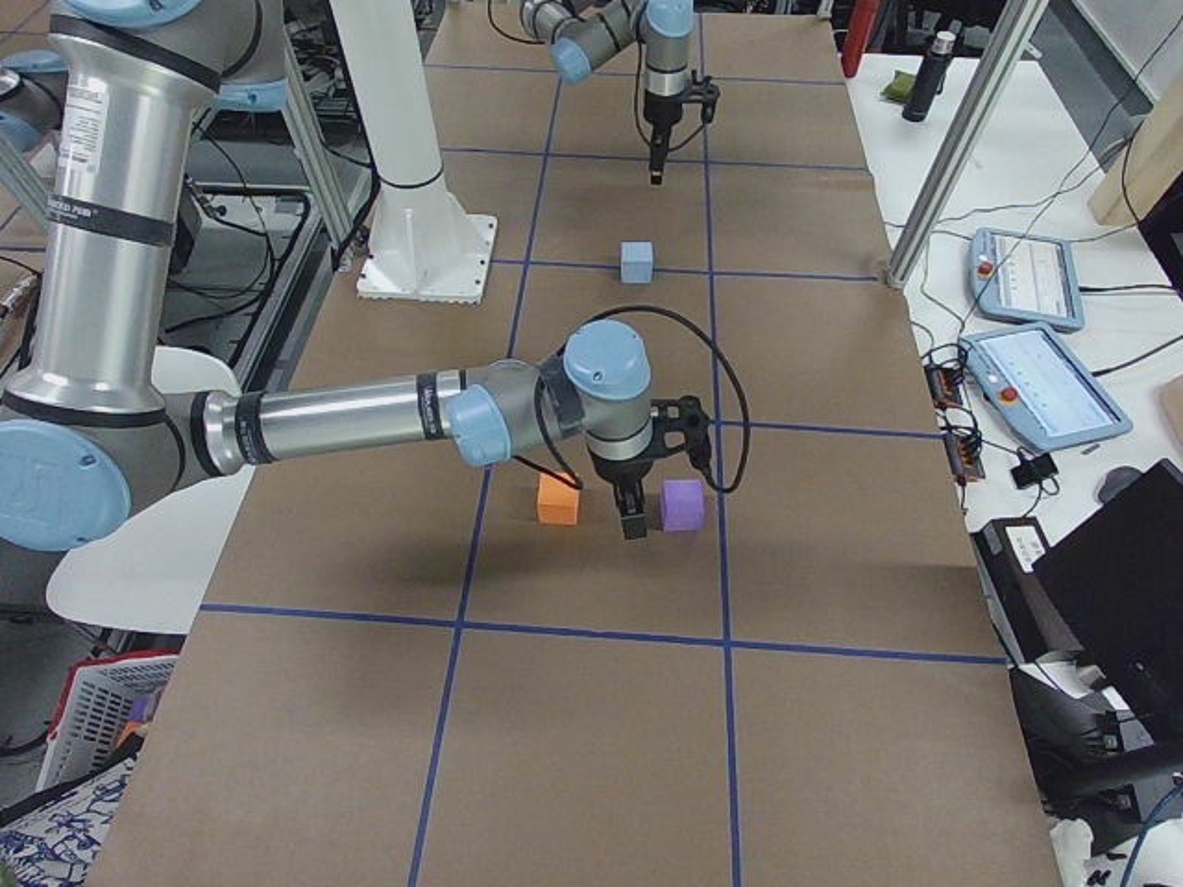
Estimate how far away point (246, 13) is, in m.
0.60
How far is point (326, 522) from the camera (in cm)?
111.6
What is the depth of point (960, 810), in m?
0.88
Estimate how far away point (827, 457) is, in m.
1.19
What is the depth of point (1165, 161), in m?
1.57
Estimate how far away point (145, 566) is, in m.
1.48
